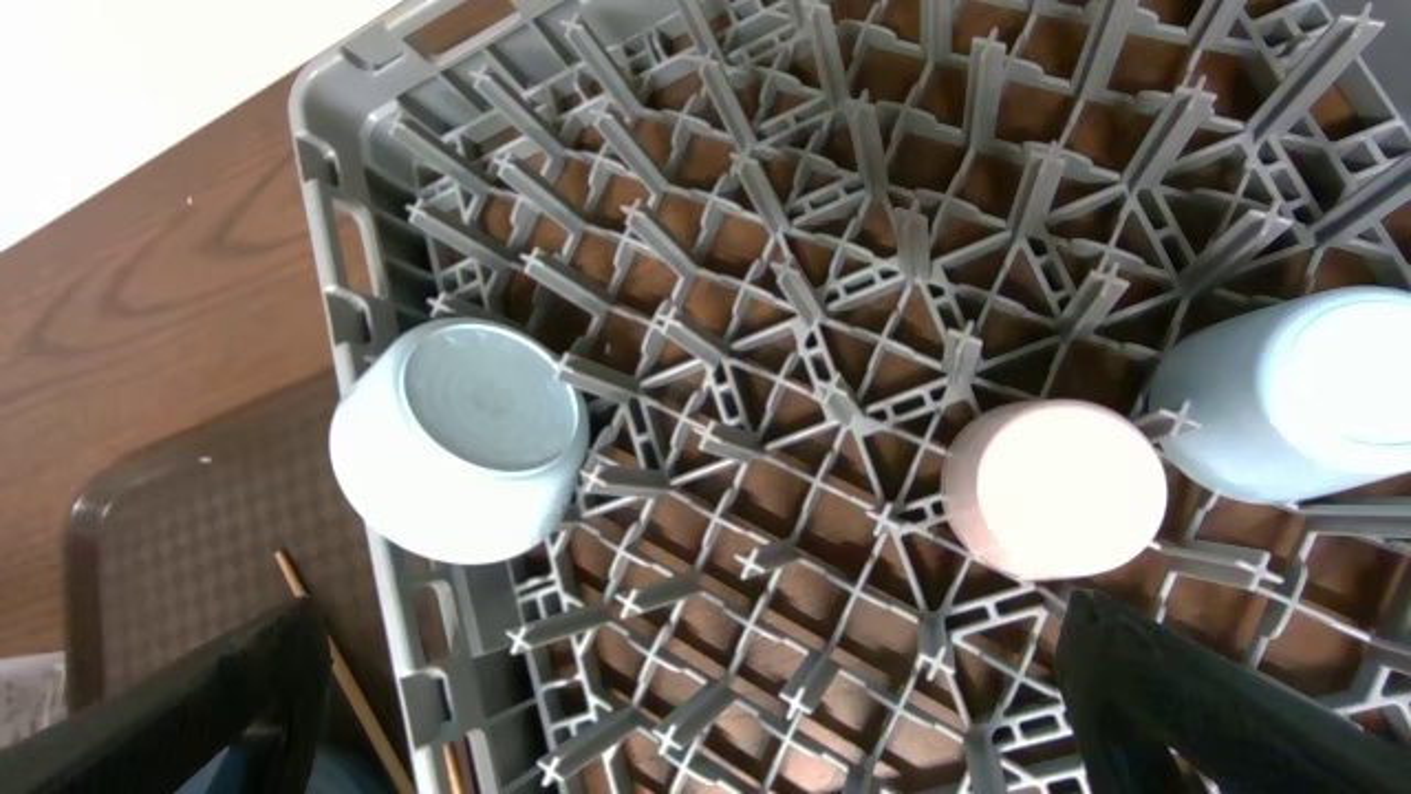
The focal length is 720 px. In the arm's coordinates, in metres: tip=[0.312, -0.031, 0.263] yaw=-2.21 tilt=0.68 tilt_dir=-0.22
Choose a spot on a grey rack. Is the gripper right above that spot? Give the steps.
Grey rack: pixel (688, 135)
Where the gripper would land: (871, 567)
Error right in the image ≈ -0.092 m
Error up in the image ≈ 0.237 m
Image right, in the arm's axes = (cos(yaw), sin(yaw)) = (cos(-2.21), sin(-2.21)) = (-0.597, -0.803)
Image up, in the arm's axes = (-sin(yaw), cos(yaw)) = (0.803, -0.597)
Move = error right · image right + error up · image up = -0.092 · (-0.597, -0.803) + 0.237 · (0.803, -0.597) = (0.245, -0.068) m
New position = tip + move = (0.312, -0.031) + (0.245, -0.068) = (0.557, -0.099) m
Distance to move = √(0.245² + (-0.068)²) = 0.254 m
Lined up (within 0.02 m)? 0.254 ≥ 0.02, so no
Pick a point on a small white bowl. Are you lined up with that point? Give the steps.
Small white bowl: pixel (457, 433)
Where the gripper would land: (871, 567)
Error right in the image ≈ -0.156 m
Error up in the image ≈ 0.054 m
Image right, in the arm's axes = (cos(yaw), sin(yaw)) = (cos(-2.21), sin(-2.21)) = (-0.597, -0.803)
Image up, in the arm's axes = (-sin(yaw), cos(yaw)) = (0.803, -0.597)
Move = error right · image right + error up · image up = -0.156 · (-0.597, -0.803) + 0.054 · (0.803, -0.597) = (0.136, 0.093) m
New position = tip + move = (0.312, -0.031) + (0.136, 0.093) = (0.448, 0.062) m
Distance to move = √(0.136² + 0.093²) = 0.165 m
Lined up (within 0.02 m)? 0.165 ≥ 0.02, so no
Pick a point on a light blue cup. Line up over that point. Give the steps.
Light blue cup: pixel (1290, 376)
Where the gripper would land: (871, 567)
Error right in the image ≈ 0.137 m
Error up in the image ≈ 0.065 m
Image right, in the arm's axes = (cos(yaw), sin(yaw)) = (cos(-2.21), sin(-2.21)) = (-0.597, -0.803)
Image up, in the arm's axes = (-sin(yaw), cos(yaw)) = (0.803, -0.597)
Move = error right · image right + error up · image up = 0.137 · (-0.597, -0.803) + 0.065 · (0.803, -0.597) = (-0.030, -0.149) m
New position = tip + move = (0.312, -0.031) + (-0.030, -0.149) = (0.282, -0.180) m
Distance to move = √((-0.030)² + (-0.149)²) = 0.152 m
Lined up already (within 0.02 m)? 0.152 ≥ 0.02, so no
